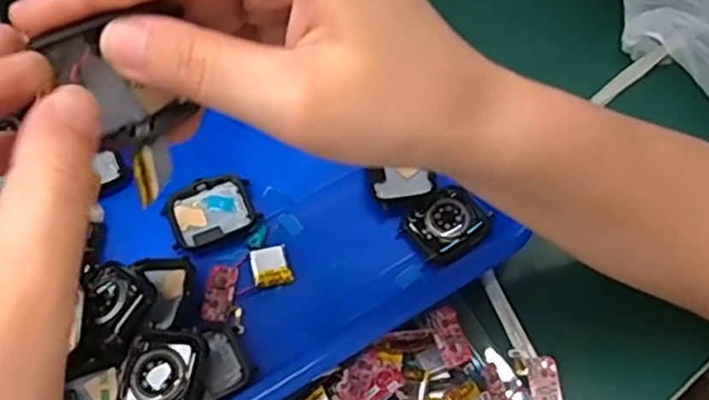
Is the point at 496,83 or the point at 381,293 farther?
the point at 381,293

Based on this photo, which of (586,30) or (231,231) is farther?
(586,30)

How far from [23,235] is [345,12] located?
0.305ft

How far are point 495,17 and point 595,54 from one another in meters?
0.071

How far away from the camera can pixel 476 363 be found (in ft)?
1.100

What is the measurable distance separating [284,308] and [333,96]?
19.5 cm

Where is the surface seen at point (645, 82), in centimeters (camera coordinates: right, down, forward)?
(18.7, -7.5, 43.1)

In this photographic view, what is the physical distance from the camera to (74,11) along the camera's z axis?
0.177 m

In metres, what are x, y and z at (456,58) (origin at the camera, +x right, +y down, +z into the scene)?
(0.030, -0.041, 0.198)

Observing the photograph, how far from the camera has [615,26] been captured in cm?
44.0

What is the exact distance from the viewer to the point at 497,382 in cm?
32.7

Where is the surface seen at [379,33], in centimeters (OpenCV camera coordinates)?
(0.7, -4.4, 18.0)

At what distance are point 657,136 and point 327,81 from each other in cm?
15.1

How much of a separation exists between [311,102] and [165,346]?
0.587 feet

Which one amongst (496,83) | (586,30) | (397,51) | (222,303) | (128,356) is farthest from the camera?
(586,30)

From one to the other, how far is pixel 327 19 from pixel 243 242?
199 mm

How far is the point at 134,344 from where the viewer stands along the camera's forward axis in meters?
0.314

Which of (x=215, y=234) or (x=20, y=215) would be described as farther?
(x=215, y=234)

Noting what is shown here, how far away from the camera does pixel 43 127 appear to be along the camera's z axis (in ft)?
0.514

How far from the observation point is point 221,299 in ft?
1.132

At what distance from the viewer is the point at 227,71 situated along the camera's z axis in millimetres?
174

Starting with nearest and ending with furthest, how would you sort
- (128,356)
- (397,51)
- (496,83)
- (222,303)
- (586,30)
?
(397,51), (496,83), (128,356), (222,303), (586,30)

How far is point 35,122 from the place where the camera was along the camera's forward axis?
15.7 cm
